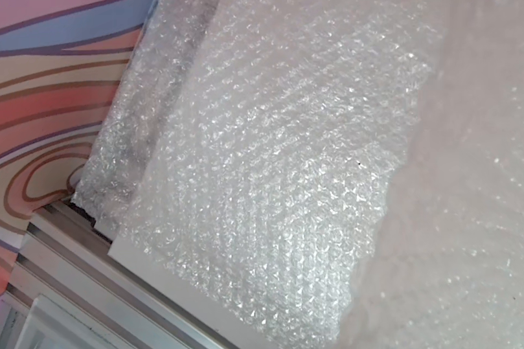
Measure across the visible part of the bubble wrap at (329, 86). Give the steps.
Physical size ≈ 14.7 cm
Opposite edges: (206, 34), (413, 123)
Size in the image = √((413 − 206)² + (123 − 34)²) = 225 px
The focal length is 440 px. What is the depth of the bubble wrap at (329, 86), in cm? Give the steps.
Distance = focal length × physical size / size in the image = 440 × 14.7 / 225 = 28.7 cm
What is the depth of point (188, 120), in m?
0.303
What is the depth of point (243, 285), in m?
0.321
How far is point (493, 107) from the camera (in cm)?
26.5
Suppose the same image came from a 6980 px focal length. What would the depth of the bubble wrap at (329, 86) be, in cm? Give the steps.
Distance = focal length × physical size / size in the image = 6980 × 14.7 / 225 = 456.0 cm
